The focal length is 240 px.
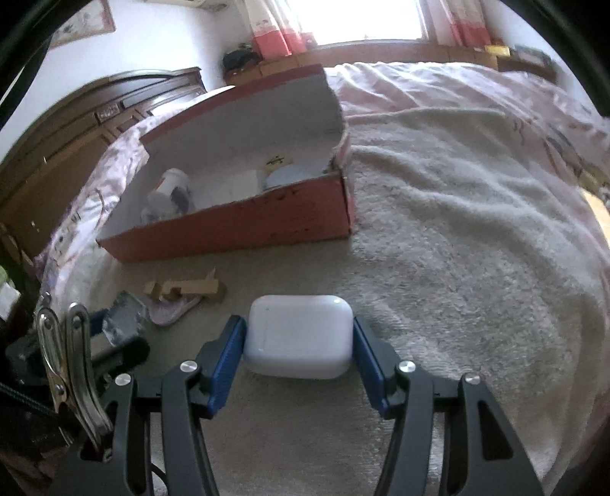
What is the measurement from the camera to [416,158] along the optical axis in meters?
0.182

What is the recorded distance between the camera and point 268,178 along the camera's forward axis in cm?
19.6

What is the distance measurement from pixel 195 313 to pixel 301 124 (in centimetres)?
23.0

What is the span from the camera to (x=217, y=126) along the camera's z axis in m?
0.247

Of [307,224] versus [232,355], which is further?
[307,224]

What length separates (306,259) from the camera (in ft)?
0.517

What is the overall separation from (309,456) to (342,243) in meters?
0.133

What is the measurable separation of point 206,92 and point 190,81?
182mm

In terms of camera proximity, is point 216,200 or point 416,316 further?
point 216,200

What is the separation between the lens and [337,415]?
9.8 cm

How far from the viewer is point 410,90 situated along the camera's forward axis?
0.261m

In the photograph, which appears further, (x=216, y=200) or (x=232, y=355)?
(x=216, y=200)

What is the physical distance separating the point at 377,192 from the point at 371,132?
0.345 ft

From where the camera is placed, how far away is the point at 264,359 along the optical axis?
0.102m

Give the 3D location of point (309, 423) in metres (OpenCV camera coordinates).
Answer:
(0.007, 0.084, 0.100)

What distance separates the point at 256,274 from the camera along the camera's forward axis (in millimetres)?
163

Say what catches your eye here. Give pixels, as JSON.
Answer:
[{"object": "bed", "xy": [476, 99]}, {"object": "dark wooden cabinet", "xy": [76, 129]}]

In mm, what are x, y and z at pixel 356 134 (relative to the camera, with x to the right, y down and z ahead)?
(69, -143, 230)
